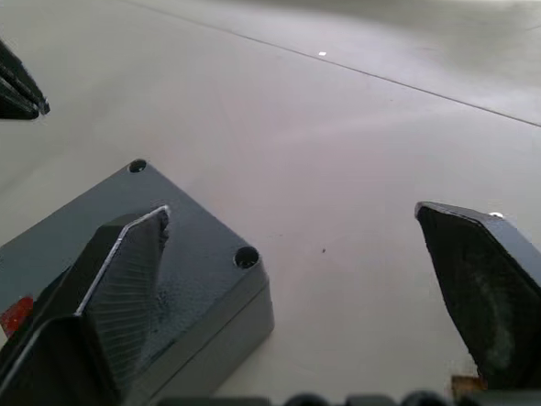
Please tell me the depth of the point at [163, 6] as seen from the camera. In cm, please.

Depth: 38.0 centimeters.

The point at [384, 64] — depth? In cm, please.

I'd estimate 26.2 centimeters.

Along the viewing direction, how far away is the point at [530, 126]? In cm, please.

About 20.2 centimeters from the camera.

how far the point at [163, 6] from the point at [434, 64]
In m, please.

Close to 0.289 meters.

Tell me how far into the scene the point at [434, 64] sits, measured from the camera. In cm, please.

It's roughly 25.5 centimeters from the lens.

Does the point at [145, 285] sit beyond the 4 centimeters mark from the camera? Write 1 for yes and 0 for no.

1

